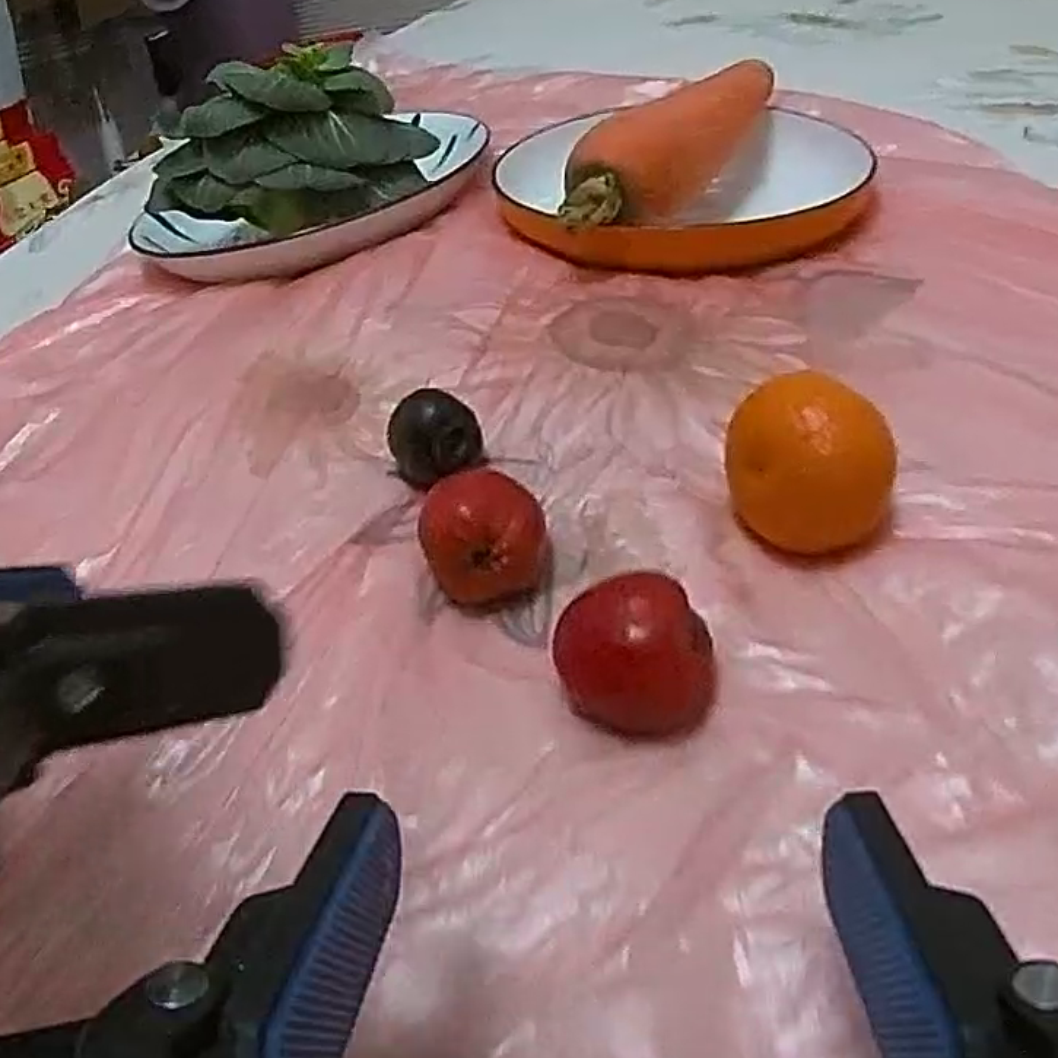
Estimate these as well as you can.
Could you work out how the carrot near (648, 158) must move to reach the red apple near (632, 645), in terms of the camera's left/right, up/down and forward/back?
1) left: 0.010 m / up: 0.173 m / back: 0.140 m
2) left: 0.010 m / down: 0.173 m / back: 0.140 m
2
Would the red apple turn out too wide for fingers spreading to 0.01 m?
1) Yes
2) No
1
